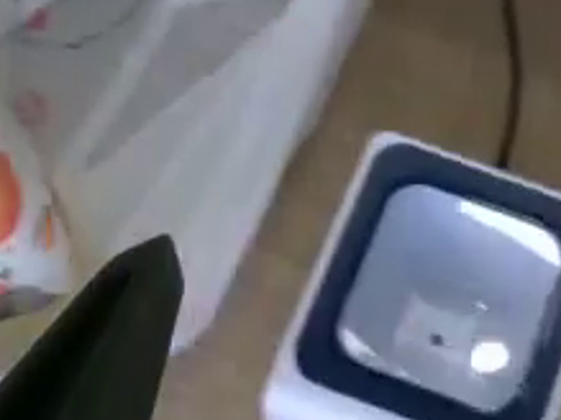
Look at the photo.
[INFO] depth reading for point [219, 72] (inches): 15
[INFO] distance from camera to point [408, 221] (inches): 11
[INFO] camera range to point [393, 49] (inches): 16
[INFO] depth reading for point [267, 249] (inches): 14
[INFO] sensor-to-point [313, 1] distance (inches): 14
